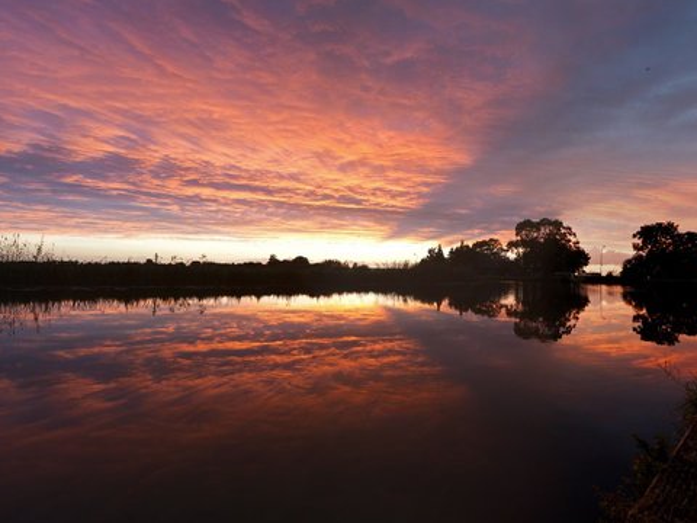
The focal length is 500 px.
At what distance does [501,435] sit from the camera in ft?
24.5

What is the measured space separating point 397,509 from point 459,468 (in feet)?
4.65

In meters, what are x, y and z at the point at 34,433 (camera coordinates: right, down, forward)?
(-4.21, 2.33, 6.12)

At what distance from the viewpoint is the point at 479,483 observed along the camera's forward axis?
5.78m

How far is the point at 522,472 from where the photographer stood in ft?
20.2

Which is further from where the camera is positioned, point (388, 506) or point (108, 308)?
point (108, 308)

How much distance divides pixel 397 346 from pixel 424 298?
22.7 metres

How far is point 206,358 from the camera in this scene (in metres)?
11.5

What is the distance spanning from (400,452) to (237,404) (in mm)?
2889

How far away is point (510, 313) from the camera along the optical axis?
27.0m

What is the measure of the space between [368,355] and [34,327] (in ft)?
35.6

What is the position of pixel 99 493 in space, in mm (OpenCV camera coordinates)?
(-2512, 2351, 4706)

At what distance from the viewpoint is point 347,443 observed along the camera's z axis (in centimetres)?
662

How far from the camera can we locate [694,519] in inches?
191

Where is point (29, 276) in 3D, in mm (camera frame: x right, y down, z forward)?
(-22340, 1105, 31964)

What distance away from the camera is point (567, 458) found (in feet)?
22.1

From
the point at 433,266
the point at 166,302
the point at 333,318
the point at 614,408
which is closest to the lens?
the point at 614,408

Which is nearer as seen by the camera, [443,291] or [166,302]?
[166,302]

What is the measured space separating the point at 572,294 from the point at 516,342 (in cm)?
3738

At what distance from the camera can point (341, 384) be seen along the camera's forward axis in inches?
385

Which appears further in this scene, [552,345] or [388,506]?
[552,345]

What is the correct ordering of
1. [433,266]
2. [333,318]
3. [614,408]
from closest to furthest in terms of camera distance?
[614,408], [333,318], [433,266]

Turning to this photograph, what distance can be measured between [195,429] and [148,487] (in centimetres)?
179
